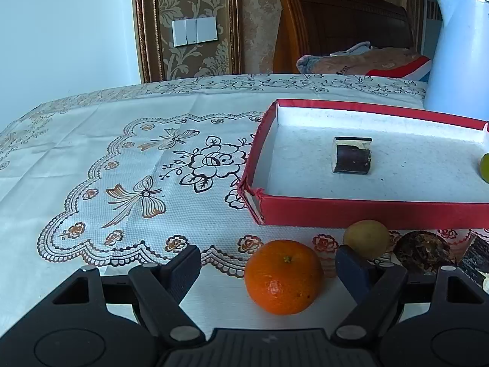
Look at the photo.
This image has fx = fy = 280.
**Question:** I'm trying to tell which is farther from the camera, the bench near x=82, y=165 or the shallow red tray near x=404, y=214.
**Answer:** Farther: the bench

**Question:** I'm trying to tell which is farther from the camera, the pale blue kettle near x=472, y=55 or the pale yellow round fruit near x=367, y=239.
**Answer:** Farther: the pale blue kettle

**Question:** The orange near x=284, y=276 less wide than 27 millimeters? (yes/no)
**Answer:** No

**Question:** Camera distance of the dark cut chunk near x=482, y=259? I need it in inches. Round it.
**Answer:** I'd estimate 5 inches.

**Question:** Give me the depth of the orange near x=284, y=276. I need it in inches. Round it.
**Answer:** Maybe 5 inches.

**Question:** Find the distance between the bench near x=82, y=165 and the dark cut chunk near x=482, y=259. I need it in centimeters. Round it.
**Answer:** roughly 39 centimeters

